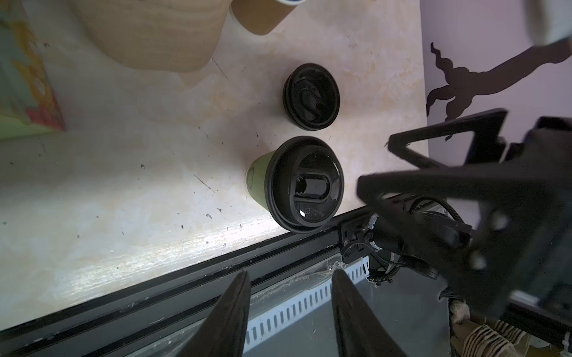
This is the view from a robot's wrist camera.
Operator: The black lid at (x=310, y=94) within 10 cm of the fingers' ends? Yes or no?
Robot: No.
